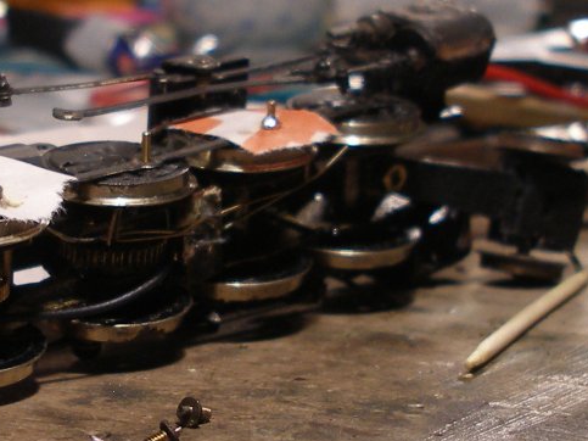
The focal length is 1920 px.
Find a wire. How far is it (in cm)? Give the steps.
Position in the image: (107, 302)
Edges: (39, 319), (168, 275)
Apparent size = sqrt((168 - 39)^2 + (319 - 275)^2) = 136 px
Actual size: about 1.6 cm
Depth = focal length * actual size / apparent size = 1920 * 1.6 / 136 = 22.6 cm
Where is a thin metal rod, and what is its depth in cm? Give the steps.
Position in the image: (172, 96)
Edges: (55, 116), (306, 77)
Apparent size = sqrt((306 - 55)^2 + (116 - 77)^2) = 254 px
Actual size: about 3.1 cm
Depth = focal length * actual size / apparent size = 1920 * 3.1 / 254 = 23.4 cm
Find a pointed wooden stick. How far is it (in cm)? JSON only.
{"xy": [526, 319], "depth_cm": 25.5}
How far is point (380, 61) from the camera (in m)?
0.269
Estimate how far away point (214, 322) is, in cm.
24.8
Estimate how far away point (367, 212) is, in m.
0.268
